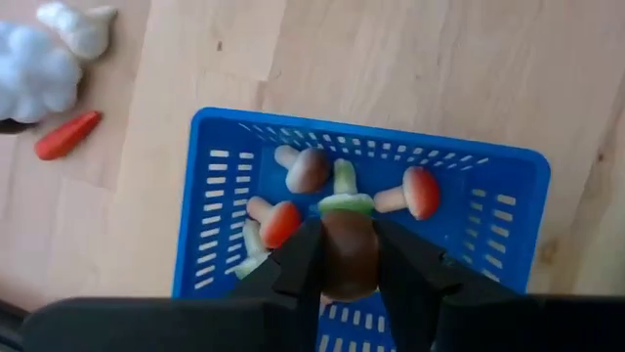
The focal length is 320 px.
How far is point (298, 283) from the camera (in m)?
0.061
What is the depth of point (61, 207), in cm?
23.0
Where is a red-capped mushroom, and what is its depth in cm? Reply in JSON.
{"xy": [278, 218], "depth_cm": 17.2}
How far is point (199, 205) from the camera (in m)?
0.154
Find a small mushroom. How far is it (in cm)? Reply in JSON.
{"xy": [307, 164], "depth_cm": 16.9}
